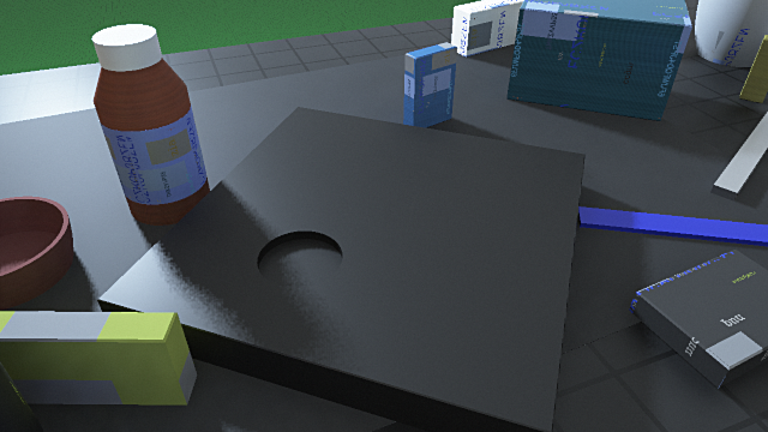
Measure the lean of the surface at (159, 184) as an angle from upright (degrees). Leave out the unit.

0

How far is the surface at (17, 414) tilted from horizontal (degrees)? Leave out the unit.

90

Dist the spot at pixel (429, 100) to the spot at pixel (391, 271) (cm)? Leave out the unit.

18.2

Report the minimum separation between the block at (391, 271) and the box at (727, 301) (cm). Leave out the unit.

3.1

